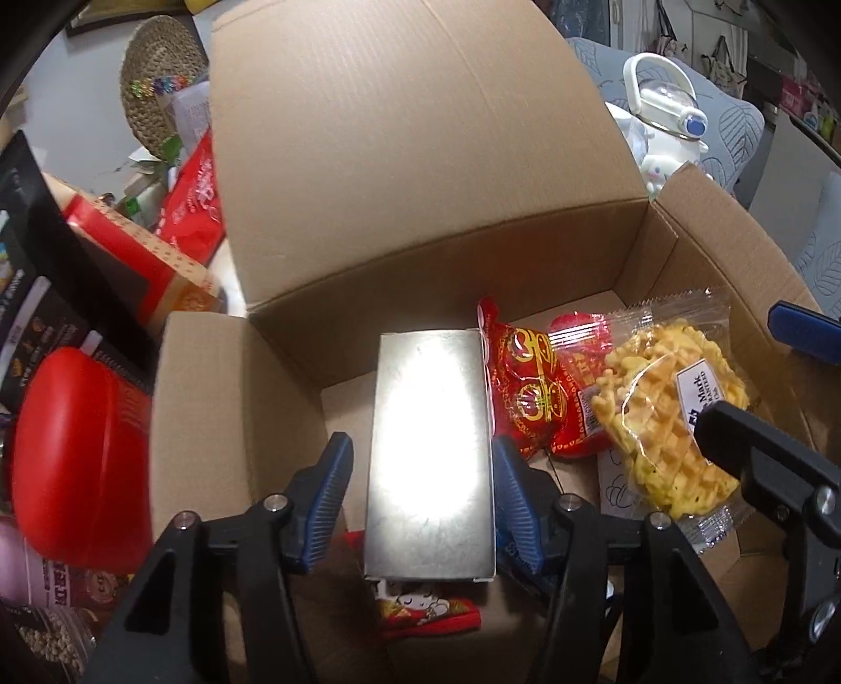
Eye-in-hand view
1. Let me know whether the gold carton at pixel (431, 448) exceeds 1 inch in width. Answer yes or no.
yes
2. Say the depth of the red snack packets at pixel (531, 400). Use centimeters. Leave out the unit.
15.0
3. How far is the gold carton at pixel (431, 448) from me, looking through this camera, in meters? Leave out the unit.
0.112
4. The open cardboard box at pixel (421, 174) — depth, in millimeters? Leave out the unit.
129
